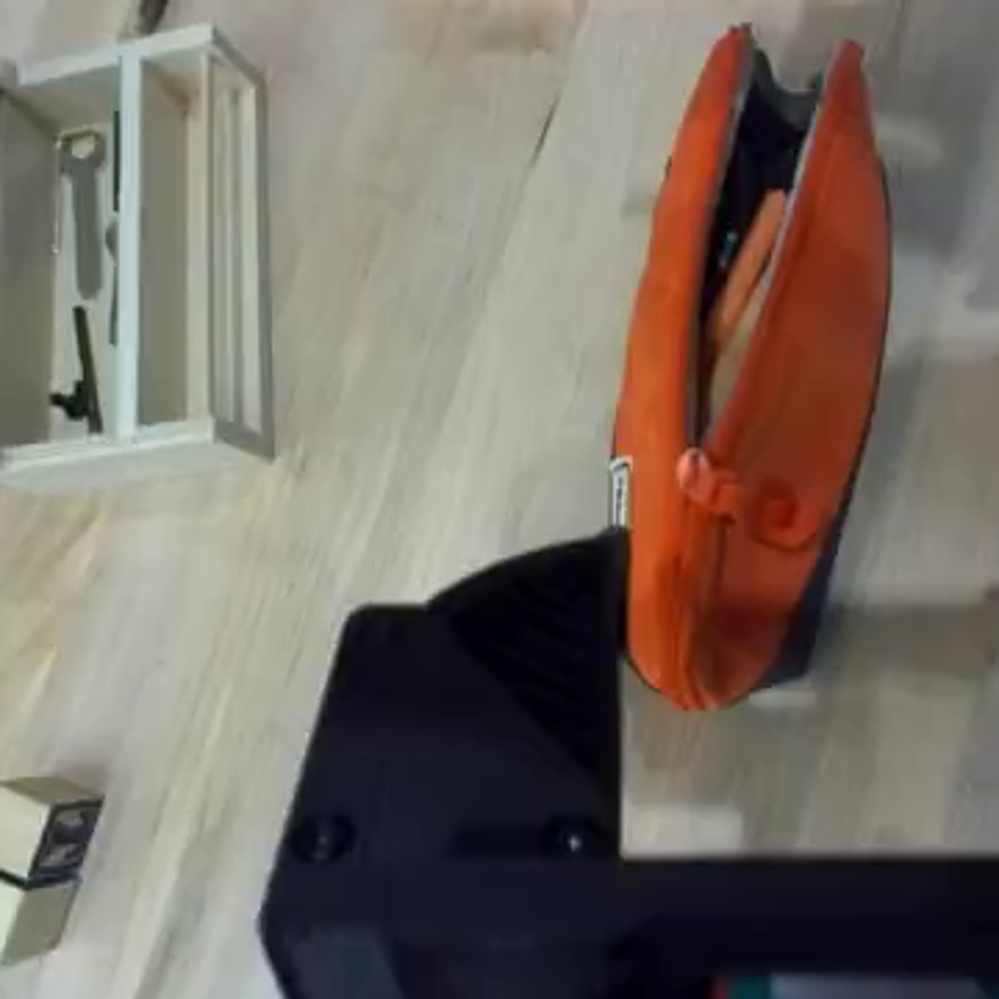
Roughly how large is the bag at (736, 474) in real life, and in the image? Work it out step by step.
Real span ≈ 22.0 cm
Endpoints: (703, 706), (791, 94)
Apparent span = √((791 − 703)² + (706 − 94)²) = 618 px
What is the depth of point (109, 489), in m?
0.45
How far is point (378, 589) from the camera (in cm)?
41.3
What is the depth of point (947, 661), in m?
0.36
